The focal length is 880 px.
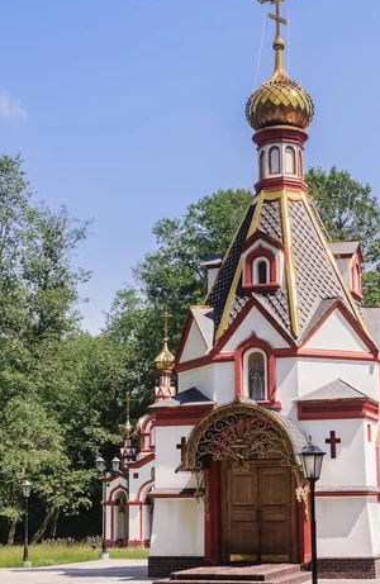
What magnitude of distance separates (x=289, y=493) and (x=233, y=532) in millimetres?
1564

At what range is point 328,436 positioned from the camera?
19.5 meters

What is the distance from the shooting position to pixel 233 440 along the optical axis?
18.8 m

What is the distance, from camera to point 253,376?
2054 centimetres

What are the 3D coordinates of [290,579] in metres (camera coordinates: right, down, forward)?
(1.99, 5.68, 17.19)

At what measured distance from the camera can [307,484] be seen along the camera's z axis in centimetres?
1856

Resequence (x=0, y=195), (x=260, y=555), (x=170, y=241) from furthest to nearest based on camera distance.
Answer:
(x=170, y=241) → (x=0, y=195) → (x=260, y=555)

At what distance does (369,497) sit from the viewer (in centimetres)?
1927

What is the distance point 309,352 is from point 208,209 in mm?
23175

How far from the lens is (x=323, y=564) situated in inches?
746

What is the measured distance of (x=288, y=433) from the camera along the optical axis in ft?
59.3

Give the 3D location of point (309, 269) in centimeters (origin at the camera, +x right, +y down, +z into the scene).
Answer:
(297, -56, 2182)

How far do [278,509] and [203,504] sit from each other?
1.77 meters

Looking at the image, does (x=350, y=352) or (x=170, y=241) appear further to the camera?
(x=170, y=241)

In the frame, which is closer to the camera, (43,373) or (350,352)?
(350,352)

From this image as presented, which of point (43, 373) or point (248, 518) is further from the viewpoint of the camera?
point (43, 373)

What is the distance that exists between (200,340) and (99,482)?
24.4m

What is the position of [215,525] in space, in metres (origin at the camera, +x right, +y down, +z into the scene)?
(0.58, 5.25, 19.67)

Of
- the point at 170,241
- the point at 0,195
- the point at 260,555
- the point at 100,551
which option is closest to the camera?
the point at 260,555

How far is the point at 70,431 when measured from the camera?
45749mm

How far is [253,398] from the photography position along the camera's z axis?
801 inches

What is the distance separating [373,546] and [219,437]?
13.4ft

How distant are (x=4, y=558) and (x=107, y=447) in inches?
757
